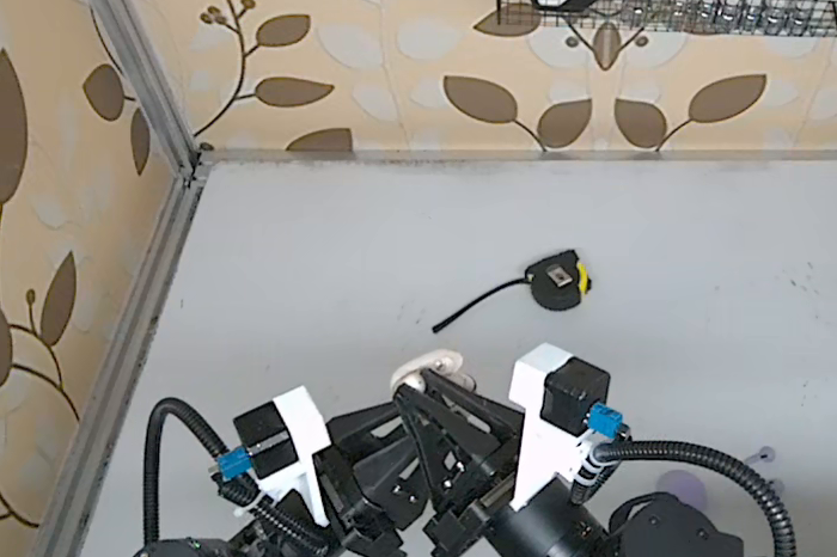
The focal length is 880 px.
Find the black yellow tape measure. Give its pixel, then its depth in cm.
(560, 280), 105.1 cm
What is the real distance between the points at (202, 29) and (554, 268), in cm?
53.5
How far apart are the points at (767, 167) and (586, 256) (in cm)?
30.1
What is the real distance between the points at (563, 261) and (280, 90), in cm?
45.9
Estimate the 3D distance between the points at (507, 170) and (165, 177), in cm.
49.4
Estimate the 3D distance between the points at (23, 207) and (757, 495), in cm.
82.3
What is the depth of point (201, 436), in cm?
52.7
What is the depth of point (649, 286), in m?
1.087
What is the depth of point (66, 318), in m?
0.997
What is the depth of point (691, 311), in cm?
106.5
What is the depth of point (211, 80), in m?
1.166
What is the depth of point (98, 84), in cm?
107.2
